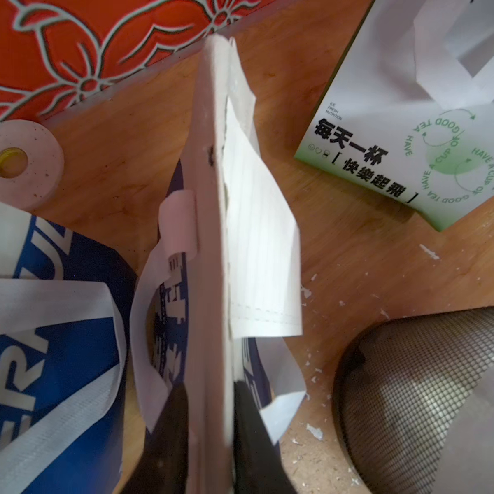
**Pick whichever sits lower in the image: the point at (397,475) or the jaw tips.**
The point at (397,475) is lower in the image.

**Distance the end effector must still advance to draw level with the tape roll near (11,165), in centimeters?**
Estimated 29.7 cm.

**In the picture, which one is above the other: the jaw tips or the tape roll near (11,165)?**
In the picture, the tape roll near (11,165) is above the jaw tips.

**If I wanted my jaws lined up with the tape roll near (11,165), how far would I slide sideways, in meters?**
Probably 0.257 m left.

